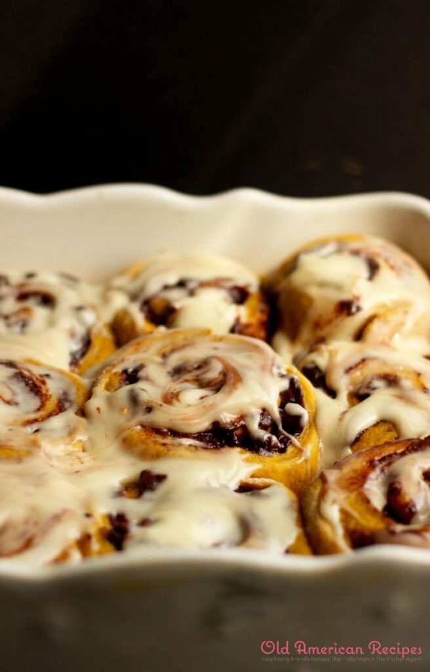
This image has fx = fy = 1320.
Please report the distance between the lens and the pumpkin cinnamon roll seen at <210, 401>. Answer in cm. 47.1 cm, roughly.
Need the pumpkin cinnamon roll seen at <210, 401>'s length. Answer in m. 0.080 m end to end.
